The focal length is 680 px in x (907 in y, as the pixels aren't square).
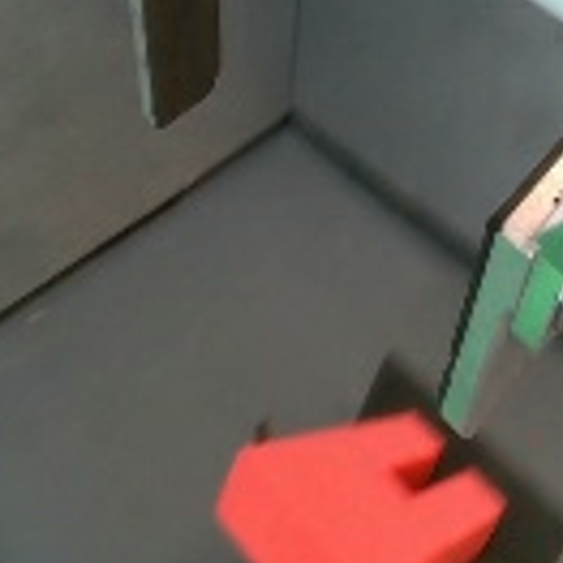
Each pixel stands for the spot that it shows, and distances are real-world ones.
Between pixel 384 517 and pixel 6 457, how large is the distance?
0.23 metres

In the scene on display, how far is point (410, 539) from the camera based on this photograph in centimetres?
26.4

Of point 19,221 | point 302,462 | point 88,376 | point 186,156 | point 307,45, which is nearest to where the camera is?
point 302,462

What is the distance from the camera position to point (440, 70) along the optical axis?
511 mm

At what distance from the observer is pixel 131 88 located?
0.50 m

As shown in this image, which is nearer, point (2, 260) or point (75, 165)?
point (2, 260)

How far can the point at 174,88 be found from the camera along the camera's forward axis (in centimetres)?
15.8

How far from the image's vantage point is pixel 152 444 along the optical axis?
0.39m

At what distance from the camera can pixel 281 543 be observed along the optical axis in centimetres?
23.8

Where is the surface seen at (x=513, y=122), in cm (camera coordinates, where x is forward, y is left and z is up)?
(47.9, -16.1, 8.2)

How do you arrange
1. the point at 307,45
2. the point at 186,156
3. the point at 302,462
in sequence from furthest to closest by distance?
1. the point at 307,45
2. the point at 186,156
3. the point at 302,462

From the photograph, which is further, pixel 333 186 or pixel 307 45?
pixel 307 45

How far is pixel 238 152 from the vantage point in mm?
550

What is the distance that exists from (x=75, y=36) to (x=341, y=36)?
0.21m

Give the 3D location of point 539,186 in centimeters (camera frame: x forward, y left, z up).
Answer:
(10.7, -4.0, 1.1)

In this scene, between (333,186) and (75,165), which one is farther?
(333,186)

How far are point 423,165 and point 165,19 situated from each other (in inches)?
15.01

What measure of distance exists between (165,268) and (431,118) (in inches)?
8.39

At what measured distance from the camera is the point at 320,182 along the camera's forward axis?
537 millimetres

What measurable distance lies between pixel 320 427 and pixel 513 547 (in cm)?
12.0

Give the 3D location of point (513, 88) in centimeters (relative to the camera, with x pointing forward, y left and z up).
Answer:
(48.2, -16.2, 10.1)

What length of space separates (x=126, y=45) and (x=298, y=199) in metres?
0.15

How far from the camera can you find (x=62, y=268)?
0.47 m
